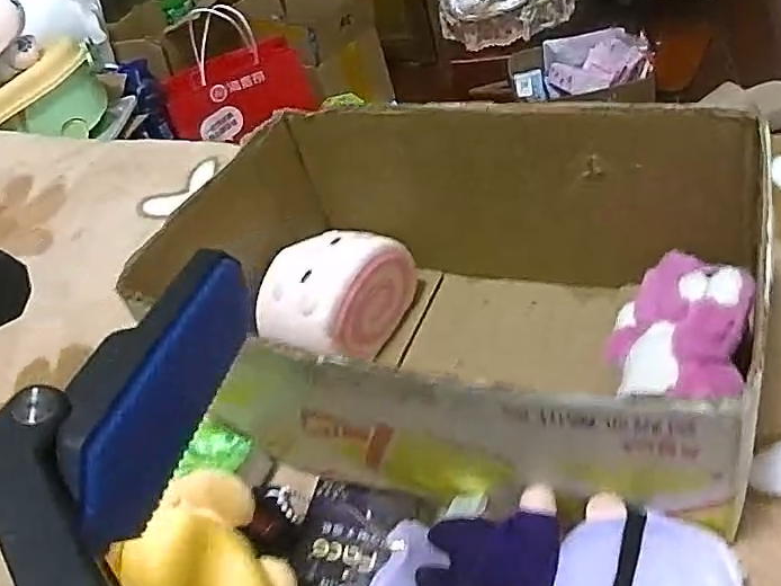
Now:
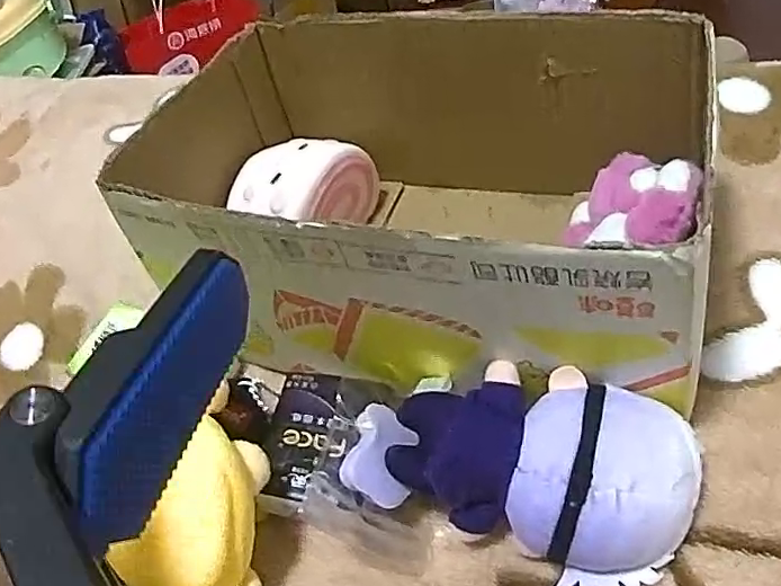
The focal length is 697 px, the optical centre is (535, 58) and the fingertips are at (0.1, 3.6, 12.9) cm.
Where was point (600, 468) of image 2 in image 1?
out of view
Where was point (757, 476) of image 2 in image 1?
out of view
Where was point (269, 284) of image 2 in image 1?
[296, 403]
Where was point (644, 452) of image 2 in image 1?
out of view
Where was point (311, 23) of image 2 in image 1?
[343, 109]
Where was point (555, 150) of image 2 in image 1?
[599, 247]
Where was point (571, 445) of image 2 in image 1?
[607, 576]
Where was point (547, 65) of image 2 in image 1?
[591, 161]
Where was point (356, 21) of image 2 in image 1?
[389, 112]
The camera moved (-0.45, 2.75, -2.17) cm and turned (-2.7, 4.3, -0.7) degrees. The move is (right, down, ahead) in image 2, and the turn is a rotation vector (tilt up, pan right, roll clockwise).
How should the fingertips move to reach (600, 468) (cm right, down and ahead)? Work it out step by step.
Same point in image 1: out of view, so can't triangulate
Estimated depth ≈ 19.0 cm
Right of the camera ≈ 2.0 cm
Down from the camera ≈ 12.8 cm
From the fingertips = (right, down, depth) - fingertips = (2.0, 12.8, 19.0) - (0.1, 3.6, 12.9) = (1.9, 9.2, 6.1) cm
Between the fingers? no
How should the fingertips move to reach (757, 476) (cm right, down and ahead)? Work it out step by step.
Same point in image 1: out of view, so can't triangulate
Estimated depth ≈ 22.0 cm
Right of the camera ≈ 8.4 cm
Down from the camera ≈ 15.8 cm
From the fingertips = (right, down, depth) - fingertips = (8.4, 15.8, 22.0) - (0.1, 3.6, 12.9) = (8.3, 12.2, 9.1) cm
Between the fingers? no
